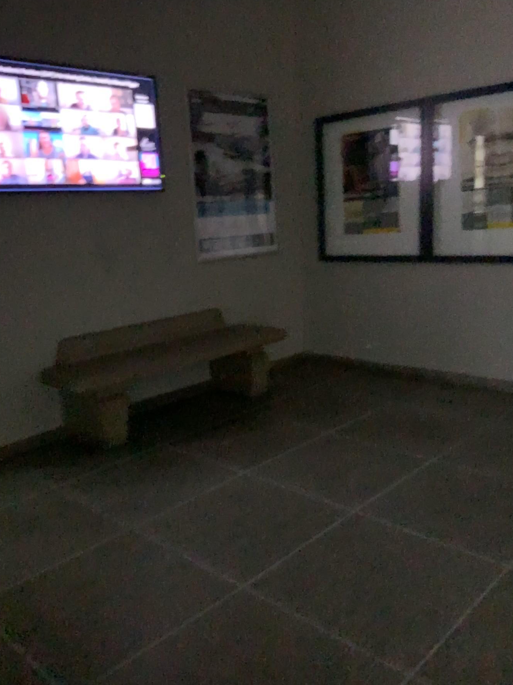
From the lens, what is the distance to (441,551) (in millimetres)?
2368

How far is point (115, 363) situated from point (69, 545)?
4.49 ft

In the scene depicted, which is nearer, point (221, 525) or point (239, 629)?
point (239, 629)

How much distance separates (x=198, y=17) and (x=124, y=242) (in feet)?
5.58

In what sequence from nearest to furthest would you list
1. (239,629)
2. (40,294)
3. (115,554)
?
1. (239,629)
2. (115,554)
3. (40,294)

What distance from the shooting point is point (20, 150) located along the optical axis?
3.44m

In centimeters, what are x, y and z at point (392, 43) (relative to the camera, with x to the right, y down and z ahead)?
(96, -211, 434)

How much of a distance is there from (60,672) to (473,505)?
5.74 feet

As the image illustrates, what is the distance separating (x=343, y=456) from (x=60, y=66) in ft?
8.98

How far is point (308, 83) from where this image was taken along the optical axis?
4787 millimetres

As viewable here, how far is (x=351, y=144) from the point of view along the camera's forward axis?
4.73 metres

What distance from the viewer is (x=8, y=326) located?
3.56 m

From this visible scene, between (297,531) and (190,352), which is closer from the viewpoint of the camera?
(297,531)

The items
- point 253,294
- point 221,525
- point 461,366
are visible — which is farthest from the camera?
point 253,294

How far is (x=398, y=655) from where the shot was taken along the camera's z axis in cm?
185

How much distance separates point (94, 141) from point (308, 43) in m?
1.99

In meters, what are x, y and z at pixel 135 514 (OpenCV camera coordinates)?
(-0.55, 0.77, 2.82)

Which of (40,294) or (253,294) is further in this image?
(253,294)

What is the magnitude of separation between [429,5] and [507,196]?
140 centimetres

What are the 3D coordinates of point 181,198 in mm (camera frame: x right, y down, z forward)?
(-533, -1019, 4400)

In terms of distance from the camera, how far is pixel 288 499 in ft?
9.38

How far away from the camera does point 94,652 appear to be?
6.35 ft

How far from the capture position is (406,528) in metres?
2.55
